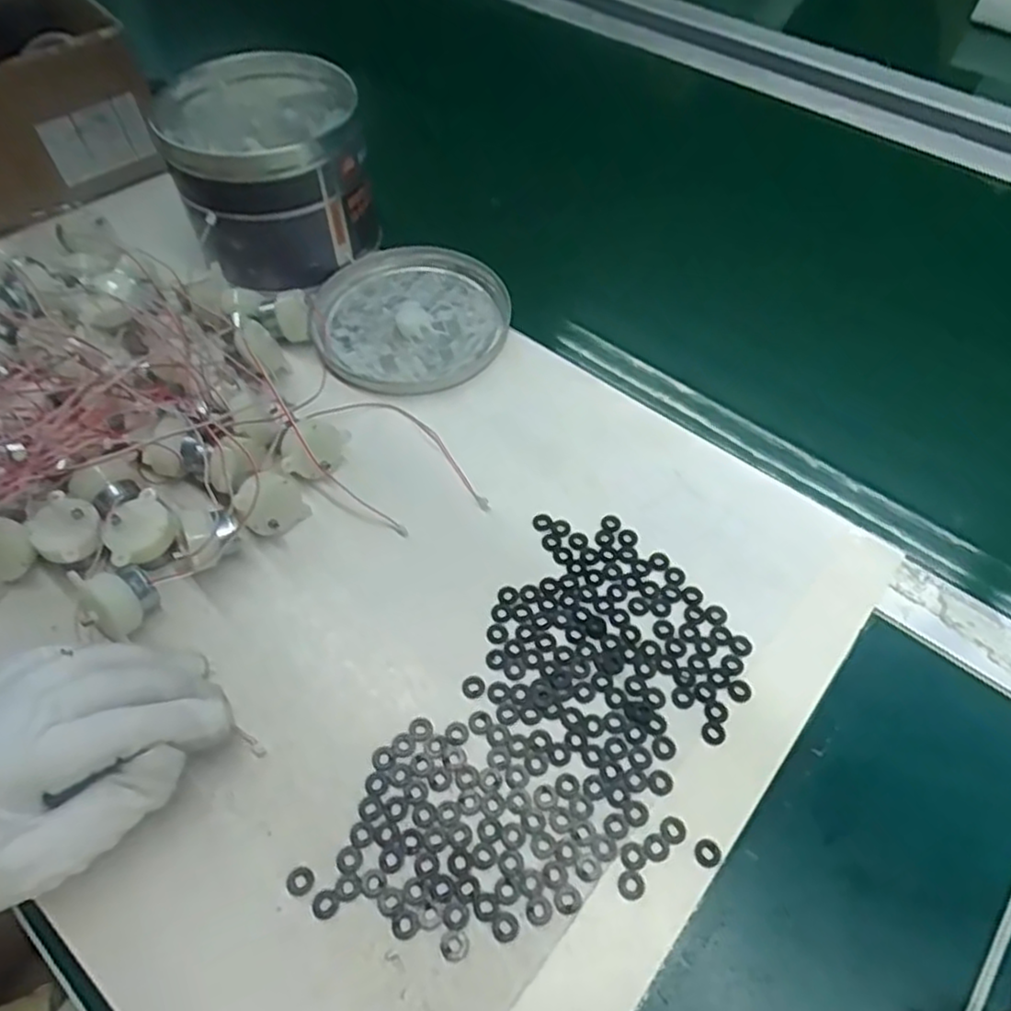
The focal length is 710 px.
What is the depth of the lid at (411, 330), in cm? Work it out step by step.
Endpoints: (310, 320), (511, 320)
True size: about 13.5 cm
Size in pixels = 511 - 310 = 201 px
Distance = focal length * true size / size in pixels = 710 * 13.5 / 201 = 47.7 cm
